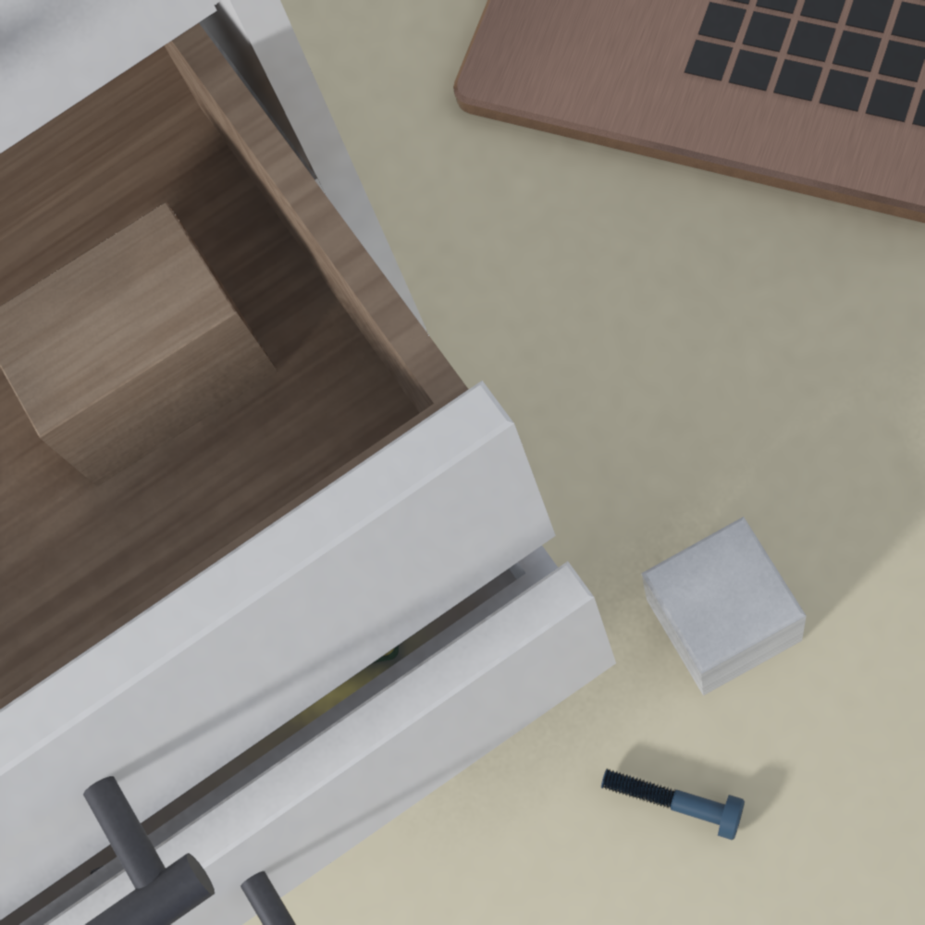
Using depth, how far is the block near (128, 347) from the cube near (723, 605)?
about 9.9 inches

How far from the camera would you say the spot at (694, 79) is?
about 26.4 inches

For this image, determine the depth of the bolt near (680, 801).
about 22.7 inches

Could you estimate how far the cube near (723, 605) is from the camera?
about 22.3 inches

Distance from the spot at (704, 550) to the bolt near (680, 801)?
about 3.5 inches

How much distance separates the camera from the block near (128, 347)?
about 15.8 inches

